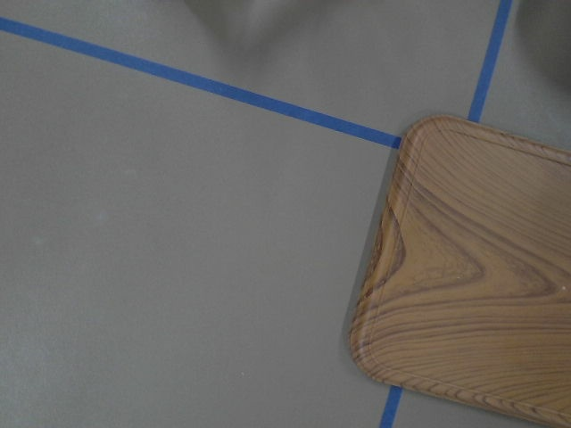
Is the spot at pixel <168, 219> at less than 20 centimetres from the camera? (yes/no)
no
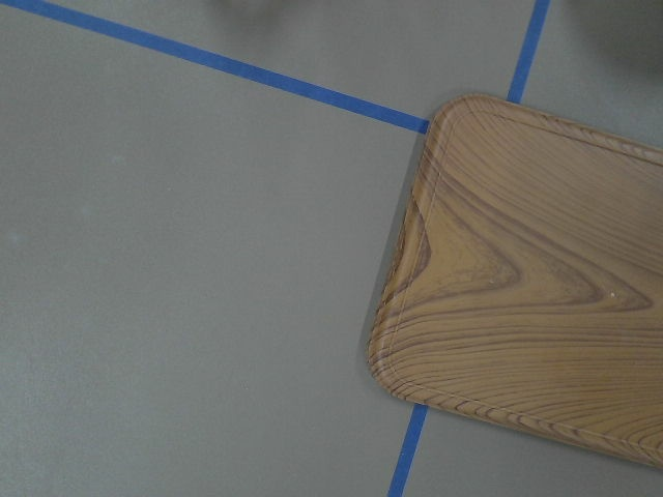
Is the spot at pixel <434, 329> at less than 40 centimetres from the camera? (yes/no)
yes
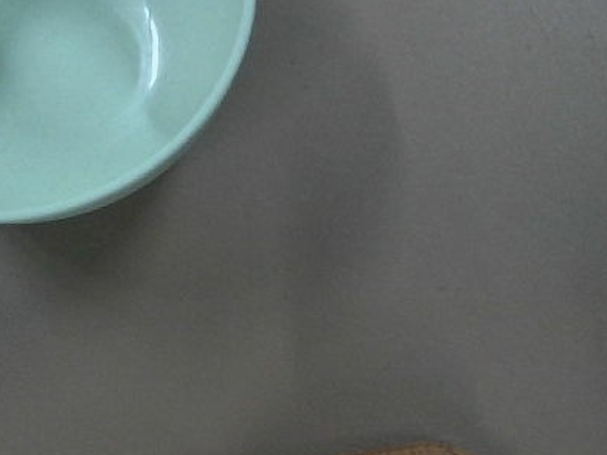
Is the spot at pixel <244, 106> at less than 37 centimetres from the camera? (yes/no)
yes
